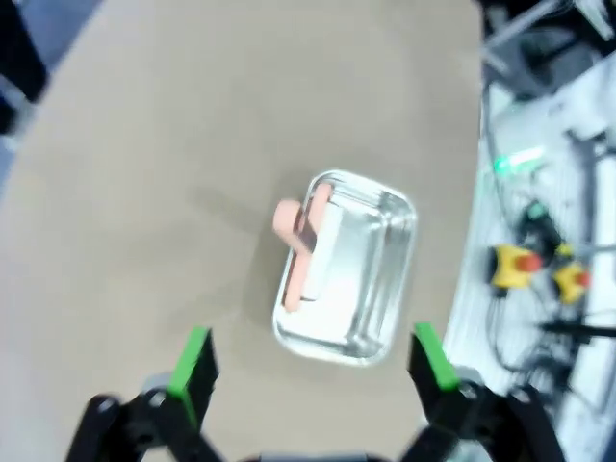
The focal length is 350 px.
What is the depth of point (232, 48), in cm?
39.8
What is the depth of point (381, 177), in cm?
43.0
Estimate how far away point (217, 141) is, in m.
0.38
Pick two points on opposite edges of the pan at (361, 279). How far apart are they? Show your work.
True span ≈ 19.1 cm
Opposite edges: (323, 359), (372, 180)
Apparent span = √((372 − 323)² + (359 − 180)²) = 186 px
